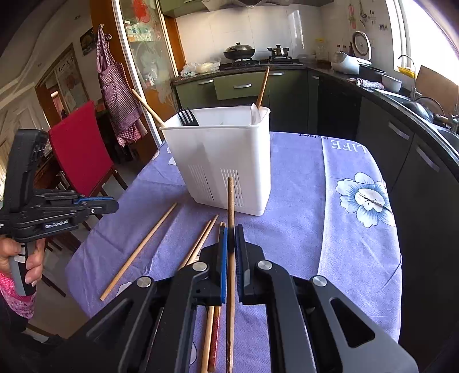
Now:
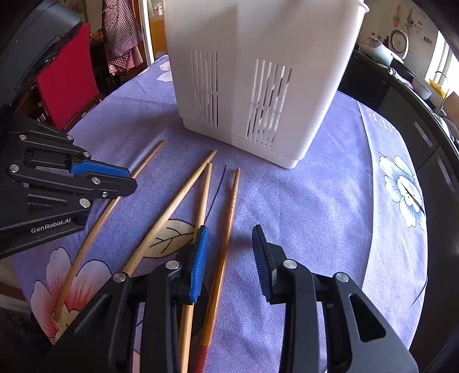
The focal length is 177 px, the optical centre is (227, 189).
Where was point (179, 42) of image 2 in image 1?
[181, 161]
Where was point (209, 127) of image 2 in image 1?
[210, 201]
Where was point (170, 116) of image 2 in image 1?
[185, 195]
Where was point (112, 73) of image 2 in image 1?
[122, 145]
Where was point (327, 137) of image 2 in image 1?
[289, 185]
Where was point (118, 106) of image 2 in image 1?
[146, 189]
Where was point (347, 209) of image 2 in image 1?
[302, 230]
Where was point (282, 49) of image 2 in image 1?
[229, 162]
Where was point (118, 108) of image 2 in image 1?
[147, 191]
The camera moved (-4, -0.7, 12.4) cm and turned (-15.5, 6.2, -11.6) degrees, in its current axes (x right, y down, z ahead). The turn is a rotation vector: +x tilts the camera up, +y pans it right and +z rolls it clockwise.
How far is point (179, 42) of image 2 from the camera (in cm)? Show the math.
In image 1: (181, 161)
Lens distortion: too large to triangulate
Depth by eye ≈ 9.9 cm
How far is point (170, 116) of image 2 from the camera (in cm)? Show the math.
In image 1: (185, 195)
Lens distortion: too large to triangulate
Depth by eye ≈ 20.5 cm
